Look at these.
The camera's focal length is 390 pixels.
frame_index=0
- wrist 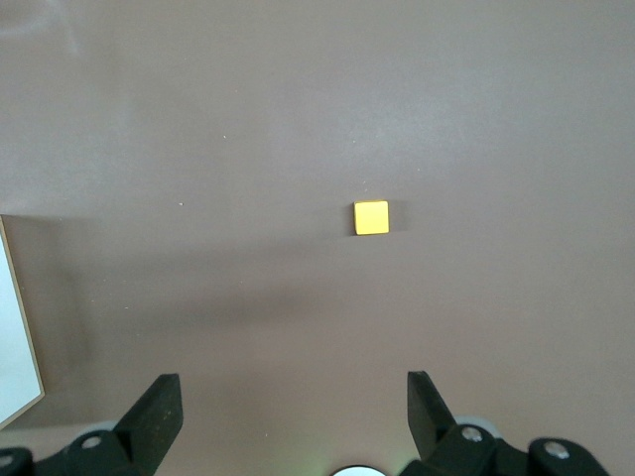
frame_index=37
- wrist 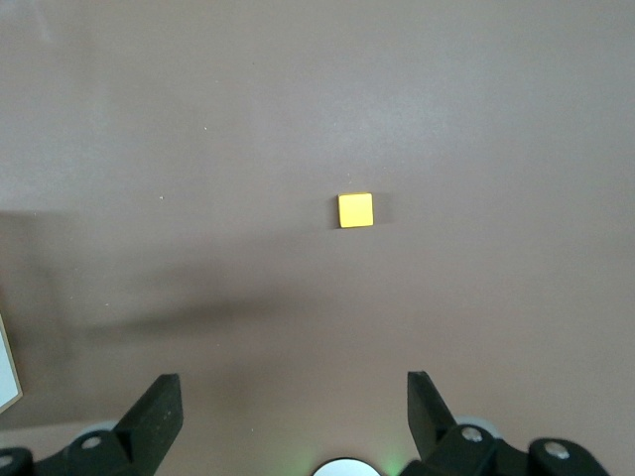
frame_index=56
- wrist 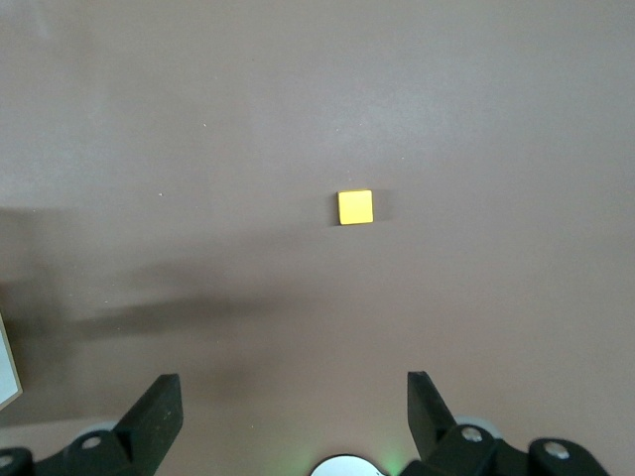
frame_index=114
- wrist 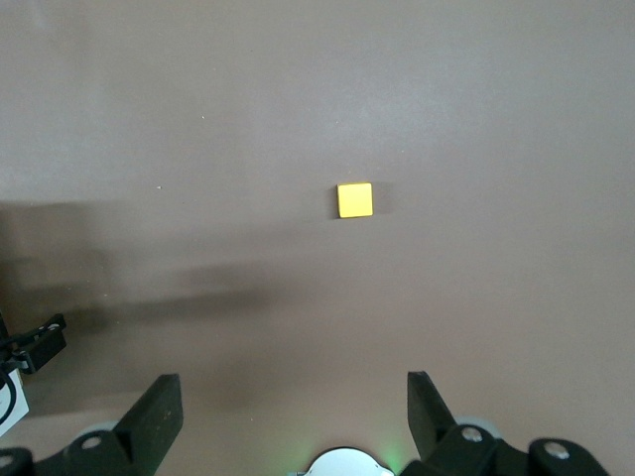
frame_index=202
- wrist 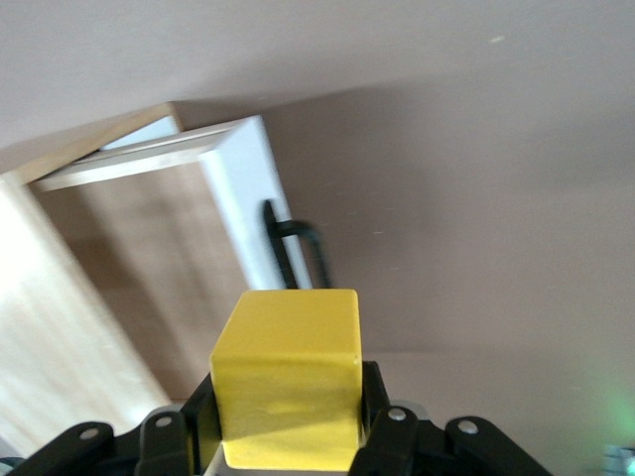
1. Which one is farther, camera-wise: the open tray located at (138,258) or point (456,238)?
Point (456,238)
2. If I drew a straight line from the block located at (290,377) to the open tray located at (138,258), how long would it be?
25.3 cm
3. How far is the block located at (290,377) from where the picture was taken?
12.6 cm
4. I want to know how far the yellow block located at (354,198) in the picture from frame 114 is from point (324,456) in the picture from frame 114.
49.0 cm
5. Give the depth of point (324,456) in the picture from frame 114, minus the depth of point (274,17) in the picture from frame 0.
10.9 cm
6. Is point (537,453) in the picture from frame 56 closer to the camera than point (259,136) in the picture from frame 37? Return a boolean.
True
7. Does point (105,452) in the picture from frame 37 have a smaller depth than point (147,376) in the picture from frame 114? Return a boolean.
True
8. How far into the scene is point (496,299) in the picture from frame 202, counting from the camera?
46.3 cm
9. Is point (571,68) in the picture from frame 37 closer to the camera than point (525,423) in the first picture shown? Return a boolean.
True
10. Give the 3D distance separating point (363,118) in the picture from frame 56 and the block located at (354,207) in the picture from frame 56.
14.8 cm
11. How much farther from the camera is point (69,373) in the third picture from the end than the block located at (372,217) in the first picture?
10.0 cm
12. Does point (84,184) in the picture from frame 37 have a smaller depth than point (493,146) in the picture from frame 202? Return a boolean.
False
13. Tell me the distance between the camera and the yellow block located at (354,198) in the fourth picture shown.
59.7 cm
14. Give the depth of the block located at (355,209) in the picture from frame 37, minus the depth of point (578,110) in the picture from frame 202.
26.3 cm
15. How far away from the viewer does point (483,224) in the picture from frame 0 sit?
64.3 cm
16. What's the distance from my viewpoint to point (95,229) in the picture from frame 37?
65.9 cm
